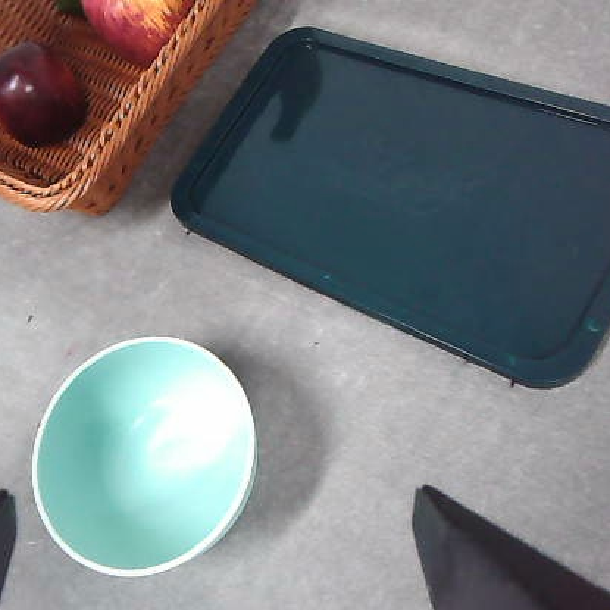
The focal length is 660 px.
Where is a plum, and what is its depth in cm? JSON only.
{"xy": [34, 88], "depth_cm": 44.7}
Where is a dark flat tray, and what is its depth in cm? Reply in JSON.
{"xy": [424, 199], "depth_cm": 38.6}
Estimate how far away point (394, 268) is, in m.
0.376
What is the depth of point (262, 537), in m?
0.350
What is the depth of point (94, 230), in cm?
46.1
